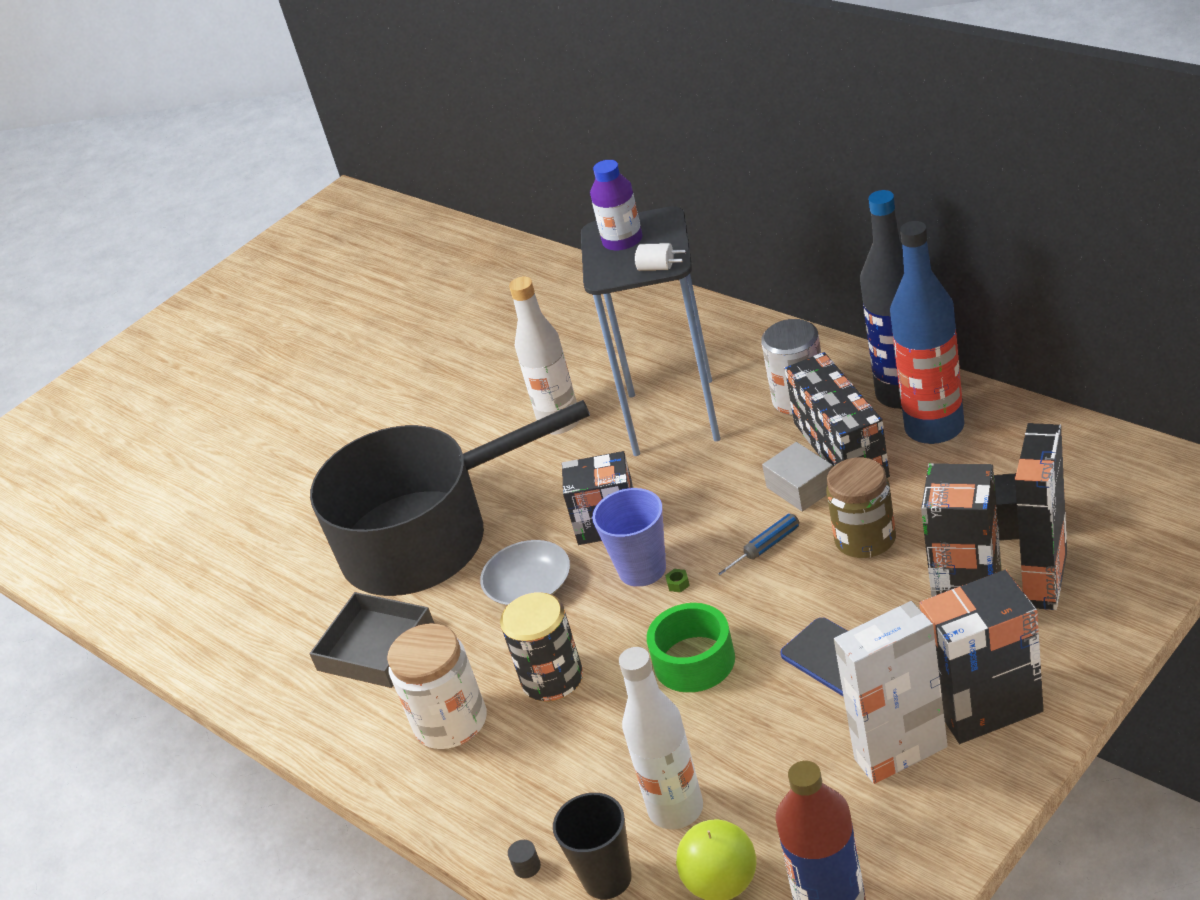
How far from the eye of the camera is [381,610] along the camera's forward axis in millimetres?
2151

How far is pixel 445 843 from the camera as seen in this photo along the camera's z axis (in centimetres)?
186.1

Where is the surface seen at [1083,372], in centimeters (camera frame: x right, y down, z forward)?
(59.8, -9.6, 214.6)

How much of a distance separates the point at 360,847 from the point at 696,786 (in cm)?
111.5

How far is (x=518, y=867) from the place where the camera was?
1.79 metres

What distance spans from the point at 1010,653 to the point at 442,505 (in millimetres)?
723

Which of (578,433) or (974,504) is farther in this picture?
(578,433)

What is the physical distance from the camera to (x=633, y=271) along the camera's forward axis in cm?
212.3

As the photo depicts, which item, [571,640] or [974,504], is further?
[571,640]

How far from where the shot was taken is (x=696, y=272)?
2.54 meters

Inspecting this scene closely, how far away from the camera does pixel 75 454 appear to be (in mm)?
2558

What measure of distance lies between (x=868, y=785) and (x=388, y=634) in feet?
2.09

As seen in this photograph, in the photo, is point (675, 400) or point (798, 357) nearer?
point (798, 357)

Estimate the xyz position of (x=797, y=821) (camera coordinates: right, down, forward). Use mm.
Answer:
(181, 341, 1592)

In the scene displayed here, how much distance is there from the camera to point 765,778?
1.84m

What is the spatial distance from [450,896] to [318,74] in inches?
53.34

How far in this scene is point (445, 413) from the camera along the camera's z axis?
8.034 feet
